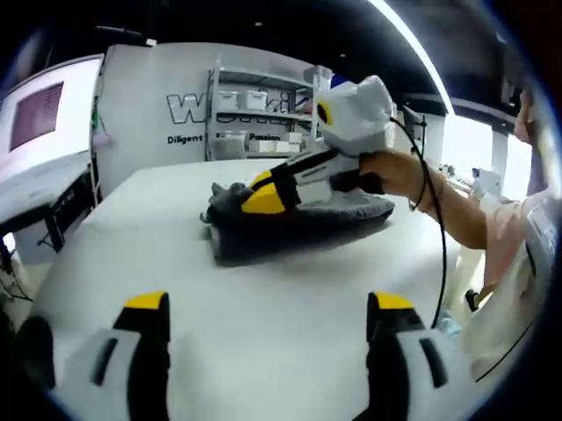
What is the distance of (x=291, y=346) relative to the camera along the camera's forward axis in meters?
0.12

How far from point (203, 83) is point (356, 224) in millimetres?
2856

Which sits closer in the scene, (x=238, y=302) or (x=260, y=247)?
(x=238, y=302)

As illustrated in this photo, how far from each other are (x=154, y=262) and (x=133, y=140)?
260.6 centimetres

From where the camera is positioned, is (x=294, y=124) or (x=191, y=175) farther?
(x=294, y=124)

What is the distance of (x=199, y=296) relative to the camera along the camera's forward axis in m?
0.16

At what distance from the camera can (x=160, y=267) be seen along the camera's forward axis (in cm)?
18.7

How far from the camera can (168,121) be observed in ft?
6.68

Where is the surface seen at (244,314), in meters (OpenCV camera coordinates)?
(-0.028, 0.093, 0.146)

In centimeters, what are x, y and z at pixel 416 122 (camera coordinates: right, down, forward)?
(167.2, -105.5, 152.5)

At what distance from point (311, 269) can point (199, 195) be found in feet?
1.17

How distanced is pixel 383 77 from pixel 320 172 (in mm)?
5086

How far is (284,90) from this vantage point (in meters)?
2.76

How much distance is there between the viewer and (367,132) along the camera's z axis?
0.16m

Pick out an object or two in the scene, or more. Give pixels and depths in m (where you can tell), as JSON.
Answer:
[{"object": "crumpled dark grey terry towel", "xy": [299, 219], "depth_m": 0.260}, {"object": "broad white matte worktop", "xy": [264, 298], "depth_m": 0.166}, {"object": "long white ceiling light strip", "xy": [418, 50]}]

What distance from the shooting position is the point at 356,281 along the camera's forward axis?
18.9 cm

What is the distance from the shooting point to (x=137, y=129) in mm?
1782

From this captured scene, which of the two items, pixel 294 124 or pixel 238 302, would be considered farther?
pixel 294 124
